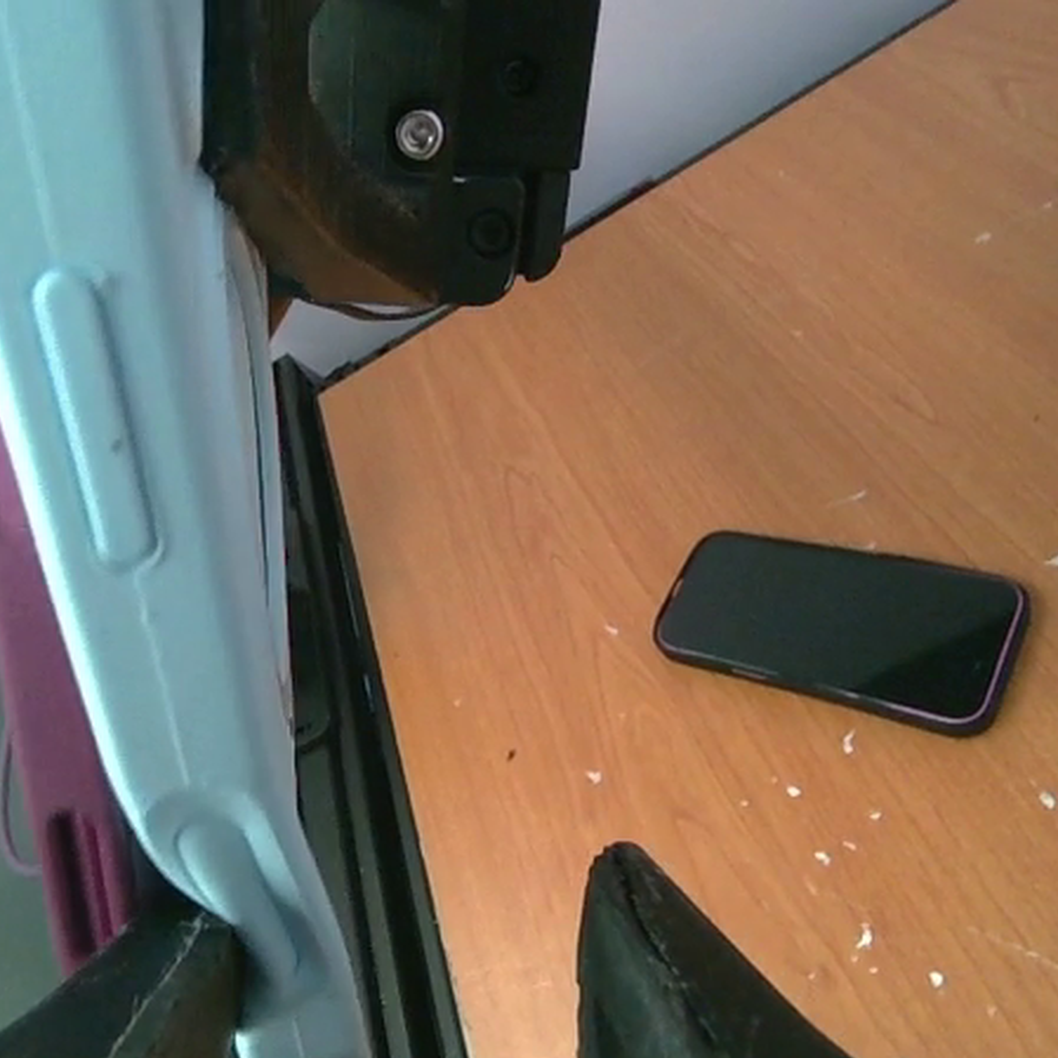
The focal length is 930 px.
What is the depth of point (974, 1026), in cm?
31.7
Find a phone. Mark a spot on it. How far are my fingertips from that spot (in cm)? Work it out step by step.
Where the fingertips would meet: pixel (433, 875), depth: about 9.6 cm
Phone: pixel (882, 635), depth: about 39.8 cm
Ahead = object depth - fingertip depth = 39.8 - 9.6 = 30.2 cm
Right of the fingertips: about 20.0 cm
Down from the fingertips: about -0.1 cm
Distance = sqrt(ahead^2 + right^2 + down^2) = sqrt(30.2^2 + 20.0^2 + (-0.1)^2) = 36.2 cm
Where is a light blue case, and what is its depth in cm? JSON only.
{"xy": [107, 272], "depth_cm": 5.1}
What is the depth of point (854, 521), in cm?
45.1
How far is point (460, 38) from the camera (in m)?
0.124
